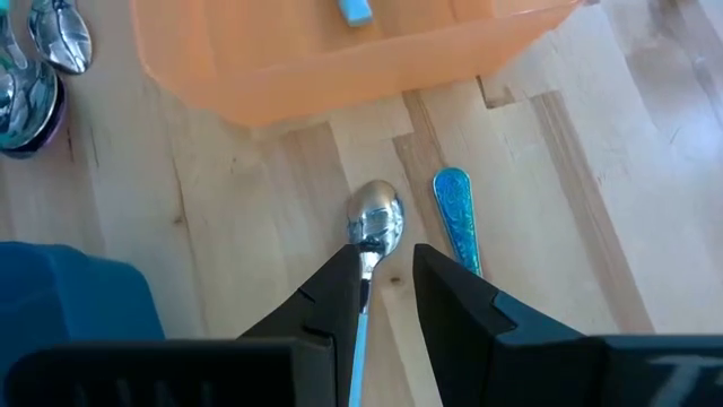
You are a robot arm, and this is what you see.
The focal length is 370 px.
<question>Homework: in the wrist camera image, how far above or below the gripper axis is the silver-bowled spoon at 57,24? Answer in a sentence.</question>
<answer>The gripper-frame vertical offset from the gripper line to the silver-bowled spoon at 57,24 comes out to 7.7 centimeters up.</answer>
<question>Homework: in the wrist camera image, how far above or below the gripper axis is the orange tray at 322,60? Answer in a sentence.</question>
<answer>The gripper-frame vertical offset from the gripper line to the orange tray comes out to 5.7 centimeters up.</answer>
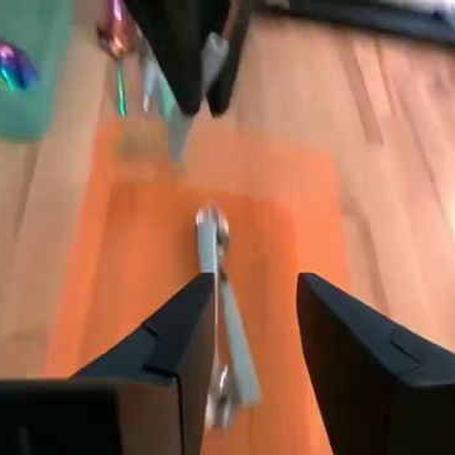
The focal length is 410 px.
<question>Homework: in the wrist camera image, how far above or below the gripper axis is the spoon at 5,63? Answer in a sentence.</question>
<answer>The gripper-frame vertical offset from the gripper line to the spoon at 5,63 comes out to 6.3 centimeters up.</answer>
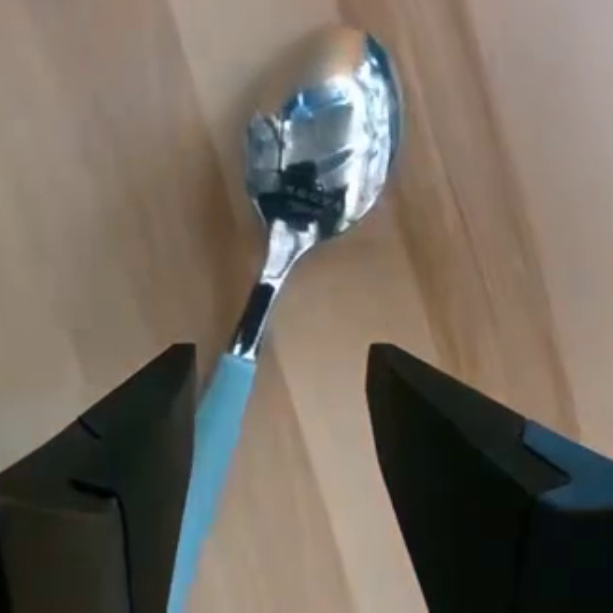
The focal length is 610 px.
<question>Homework: in the wrist camera image, how far above or below the gripper axis is the spoon? Answer in a sentence.</question>
<answer>The gripper-frame vertical offset from the gripper line to the spoon comes out to 4.0 centimeters up.</answer>
